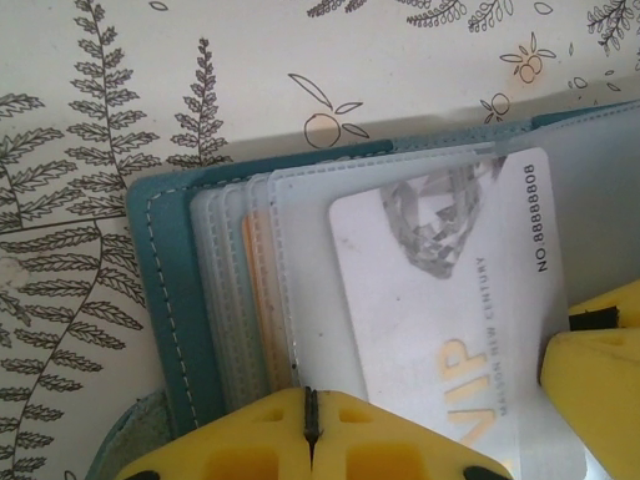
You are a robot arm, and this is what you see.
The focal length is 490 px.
Q1. Range to the spot at 104,99? (Unit: cm)
A1. Approx. 8.8 centimetres

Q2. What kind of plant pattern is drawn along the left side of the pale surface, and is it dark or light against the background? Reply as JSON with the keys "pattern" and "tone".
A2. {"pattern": "fern leaves", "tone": "dark"}

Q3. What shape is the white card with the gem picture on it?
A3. It is a rectangle with rounded corners.

Q4. How far from the camera would you say the spot at 67,448 is? (Unit: cm)
A4. Approx. 8.8 centimetres

Q5. Give me the depth of the white VIP card at pixel 447,299. (Unit: cm)
A5. Approx. 10.6 centimetres

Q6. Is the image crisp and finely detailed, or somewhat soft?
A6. The image is somewhat soft, with limited fine detail.

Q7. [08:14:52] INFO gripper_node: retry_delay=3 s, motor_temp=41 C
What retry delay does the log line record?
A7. 3 s

Q8. Checking: how far is the card holder at pixel 166,299 from my camera right now? (Unit: cm)
A8. Approx. 9.0 centimetres

